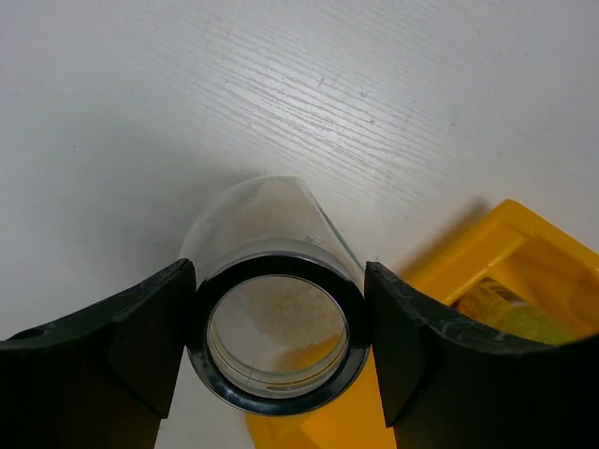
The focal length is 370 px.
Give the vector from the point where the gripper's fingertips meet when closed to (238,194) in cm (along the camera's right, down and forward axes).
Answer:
(-3.1, -3.9, 9.6)

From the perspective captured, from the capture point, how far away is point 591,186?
0.904 feet

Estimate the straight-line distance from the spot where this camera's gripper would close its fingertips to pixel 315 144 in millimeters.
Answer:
127

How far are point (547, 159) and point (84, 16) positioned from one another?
0.328m

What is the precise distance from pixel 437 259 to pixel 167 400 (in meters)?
0.196

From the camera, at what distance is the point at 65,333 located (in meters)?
0.074

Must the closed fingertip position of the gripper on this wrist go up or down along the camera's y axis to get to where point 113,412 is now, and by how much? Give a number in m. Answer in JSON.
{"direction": "down", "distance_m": 0.025}

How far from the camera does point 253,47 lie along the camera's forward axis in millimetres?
234

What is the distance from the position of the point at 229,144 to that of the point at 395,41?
5.07 inches

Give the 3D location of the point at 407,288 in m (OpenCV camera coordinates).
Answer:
(0.035, 0.018, 0.111)

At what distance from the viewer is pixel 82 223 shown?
0.248 metres

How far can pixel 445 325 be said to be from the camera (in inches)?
3.20

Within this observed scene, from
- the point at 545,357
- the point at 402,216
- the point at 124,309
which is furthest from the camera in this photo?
the point at 402,216

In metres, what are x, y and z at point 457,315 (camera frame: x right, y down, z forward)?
(0.041, 0.022, 0.091)

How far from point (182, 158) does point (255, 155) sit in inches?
1.89

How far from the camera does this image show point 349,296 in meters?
0.127

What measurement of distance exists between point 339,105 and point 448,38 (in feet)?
0.280

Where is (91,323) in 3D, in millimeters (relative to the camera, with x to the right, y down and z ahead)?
(-45, 21, 82)

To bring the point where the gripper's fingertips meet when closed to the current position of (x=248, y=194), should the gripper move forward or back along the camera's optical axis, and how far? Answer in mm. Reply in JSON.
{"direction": "forward", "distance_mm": 94}

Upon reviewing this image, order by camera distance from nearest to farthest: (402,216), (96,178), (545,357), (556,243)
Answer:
(545,357) < (556,243) < (96,178) < (402,216)

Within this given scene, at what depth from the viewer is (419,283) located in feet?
0.810

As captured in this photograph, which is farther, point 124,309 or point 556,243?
point 556,243

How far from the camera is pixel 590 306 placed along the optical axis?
0.229 metres

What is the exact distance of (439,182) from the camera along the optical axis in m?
0.264

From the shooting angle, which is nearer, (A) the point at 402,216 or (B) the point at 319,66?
(B) the point at 319,66

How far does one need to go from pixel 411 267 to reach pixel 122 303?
225 mm
